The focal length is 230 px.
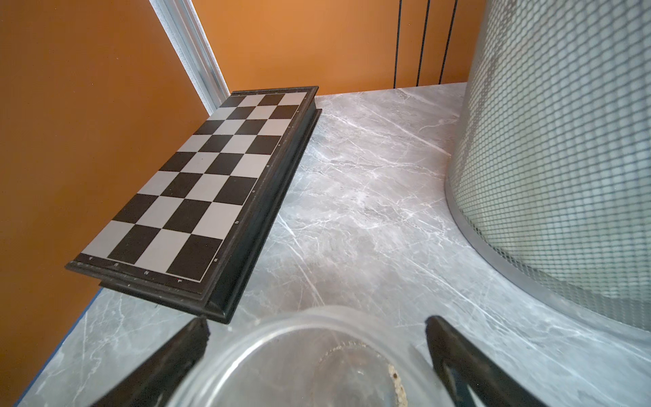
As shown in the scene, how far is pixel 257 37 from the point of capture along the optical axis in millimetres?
387

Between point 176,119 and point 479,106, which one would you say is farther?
point 176,119

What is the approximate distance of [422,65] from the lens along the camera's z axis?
0.373m

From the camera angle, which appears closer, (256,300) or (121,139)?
(256,300)

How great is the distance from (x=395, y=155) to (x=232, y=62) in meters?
0.347

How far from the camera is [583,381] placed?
132mm

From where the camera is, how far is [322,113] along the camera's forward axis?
1.234 feet

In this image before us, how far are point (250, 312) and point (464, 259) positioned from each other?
181 millimetres

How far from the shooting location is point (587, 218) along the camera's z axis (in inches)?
4.34

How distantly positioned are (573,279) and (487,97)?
0.374ft

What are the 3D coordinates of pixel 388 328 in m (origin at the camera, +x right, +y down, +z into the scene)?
(0.051, 0.088, 0.165)

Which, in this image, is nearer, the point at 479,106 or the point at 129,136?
the point at 479,106

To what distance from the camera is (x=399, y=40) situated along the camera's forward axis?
356 mm

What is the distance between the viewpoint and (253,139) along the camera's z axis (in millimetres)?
289

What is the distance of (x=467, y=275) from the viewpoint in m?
0.178

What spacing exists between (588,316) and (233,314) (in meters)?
0.247

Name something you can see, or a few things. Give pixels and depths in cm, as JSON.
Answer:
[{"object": "chessboard", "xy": [197, 183], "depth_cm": 25.1}]

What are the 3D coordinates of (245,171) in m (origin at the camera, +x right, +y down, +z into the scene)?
(-0.081, -0.029, 0.250)
